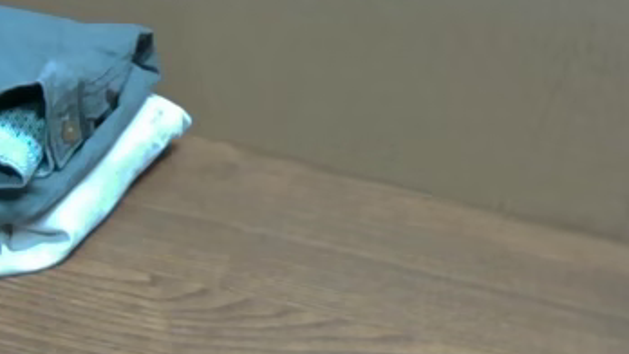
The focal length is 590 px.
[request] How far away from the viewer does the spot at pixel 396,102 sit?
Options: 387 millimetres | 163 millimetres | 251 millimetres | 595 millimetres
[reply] 595 millimetres
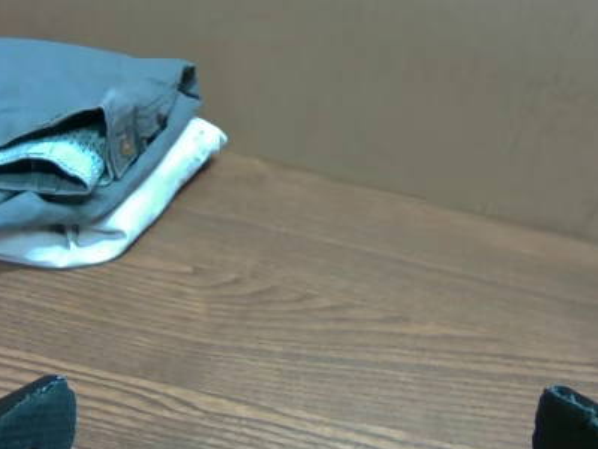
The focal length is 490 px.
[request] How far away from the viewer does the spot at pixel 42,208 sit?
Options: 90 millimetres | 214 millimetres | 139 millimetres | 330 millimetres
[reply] 330 millimetres
